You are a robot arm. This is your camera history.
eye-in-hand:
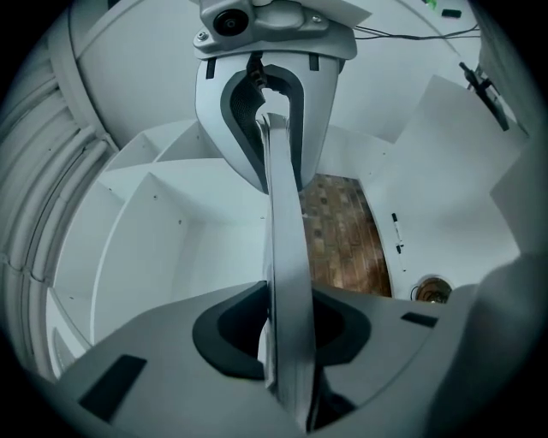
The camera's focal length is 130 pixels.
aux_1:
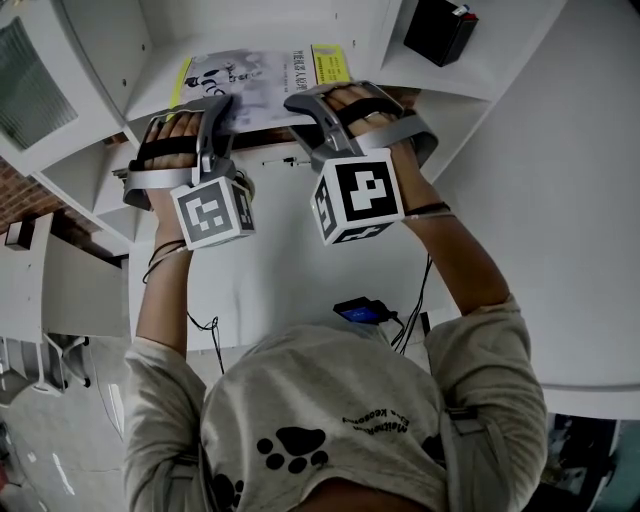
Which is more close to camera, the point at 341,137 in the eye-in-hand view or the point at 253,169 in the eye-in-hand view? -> The point at 253,169 in the eye-in-hand view
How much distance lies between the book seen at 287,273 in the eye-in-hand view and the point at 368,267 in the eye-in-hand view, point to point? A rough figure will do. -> 54 cm
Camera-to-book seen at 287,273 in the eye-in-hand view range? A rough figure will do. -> 8 cm
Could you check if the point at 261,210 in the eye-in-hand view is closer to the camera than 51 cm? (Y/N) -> Y
